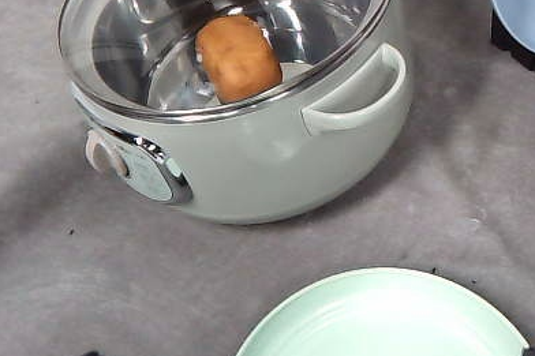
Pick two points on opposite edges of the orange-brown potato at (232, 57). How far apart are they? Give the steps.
Real span ≈ 5.0 cm
Edges: (206, 71), (267, 41)
Span in the image = √((267 − 206)² + (71 − 41)²) = 68 px
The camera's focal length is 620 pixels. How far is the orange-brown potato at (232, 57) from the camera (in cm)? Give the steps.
Distance from the camera = focal length × real span / span in the image = 620 × 5.0 / 68 = 45.6 cm
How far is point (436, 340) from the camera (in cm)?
39.4
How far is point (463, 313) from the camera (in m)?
0.39
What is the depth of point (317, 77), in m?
0.37
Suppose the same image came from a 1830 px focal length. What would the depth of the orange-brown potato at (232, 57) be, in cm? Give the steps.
Distance from the camera = focal length × real span / span in the image = 1830 × 5.0 / 68 = 134.6 cm
